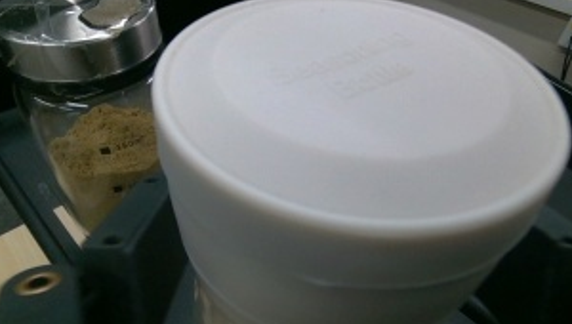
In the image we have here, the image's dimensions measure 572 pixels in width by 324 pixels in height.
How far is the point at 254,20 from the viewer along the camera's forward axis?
7.7 cm

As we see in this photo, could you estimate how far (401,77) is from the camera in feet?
0.22

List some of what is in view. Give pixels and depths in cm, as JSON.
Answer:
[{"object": "white lid", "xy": [355, 121], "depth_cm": 5.9}, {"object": "metal lid", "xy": [73, 29], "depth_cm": 14.3}]

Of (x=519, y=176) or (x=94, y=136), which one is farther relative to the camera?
(x=94, y=136)

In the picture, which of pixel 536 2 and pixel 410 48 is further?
pixel 536 2

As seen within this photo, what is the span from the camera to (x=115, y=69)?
150 mm

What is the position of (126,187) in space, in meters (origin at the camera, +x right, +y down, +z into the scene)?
(-0.070, 0.011, 0.180)

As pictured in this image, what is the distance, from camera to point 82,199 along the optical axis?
0.19 meters

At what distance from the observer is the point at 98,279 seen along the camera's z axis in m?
0.07

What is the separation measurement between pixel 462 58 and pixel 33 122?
0.16m

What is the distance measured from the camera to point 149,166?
17.9 centimetres

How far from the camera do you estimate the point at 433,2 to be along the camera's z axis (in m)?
1.29

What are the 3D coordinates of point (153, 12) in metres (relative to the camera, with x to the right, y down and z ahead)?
(-0.051, -0.057, 0.158)

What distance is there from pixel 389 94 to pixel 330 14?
2.5 cm

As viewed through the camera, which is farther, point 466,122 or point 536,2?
point 536,2

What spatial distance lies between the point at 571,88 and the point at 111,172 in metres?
0.76

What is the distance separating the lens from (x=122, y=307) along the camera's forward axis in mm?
70

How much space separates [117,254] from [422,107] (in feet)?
0.18
